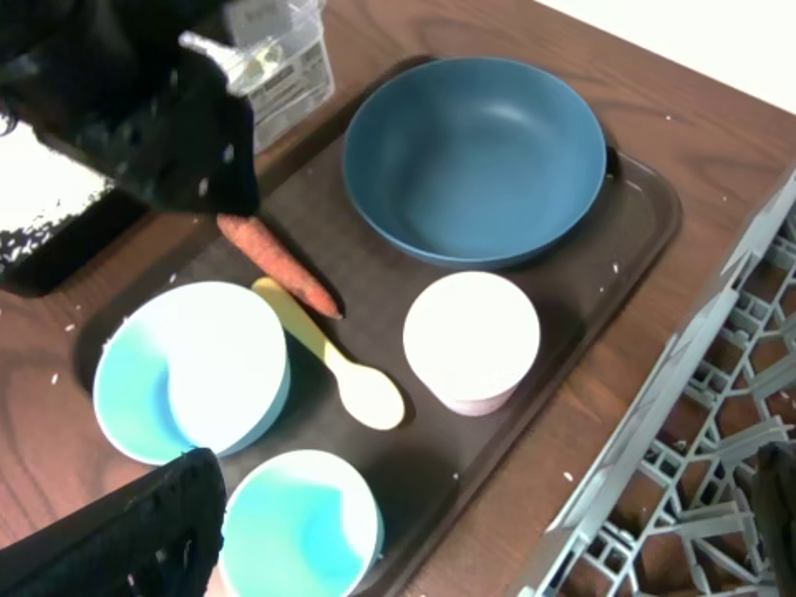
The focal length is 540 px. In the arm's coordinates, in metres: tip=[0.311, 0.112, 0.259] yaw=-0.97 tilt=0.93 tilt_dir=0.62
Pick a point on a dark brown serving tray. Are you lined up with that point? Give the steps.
Dark brown serving tray: pixel (425, 463)
Going straight down, the gripper lands at: (486, 562)
Offset right in the picture: about -0.040 m
Offset up in the picture: about 0.059 m
Picture right, in the arm's axes = (cos(yaw), sin(yaw)) = (cos(-0.97), sin(-0.97)) = (0.565, -0.825)
Picture up, in the arm's axes = (-sin(yaw), cos(yaw)) = (0.825, 0.565)
Move = offset right * picture right + offset up * picture up = -0.040 * (0.565, -0.825) + 0.059 * (0.825, 0.565) = (0.026, 0.066) m
Goal = tip + move = (0.311, 0.112) + (0.026, 0.066) = (0.337, 0.178) m
Distance to move = sqrt(0.026^2 + 0.066^2) = 0.071 m
Lined up (within 0.02 m)? 0.071 >= 0.02, so no
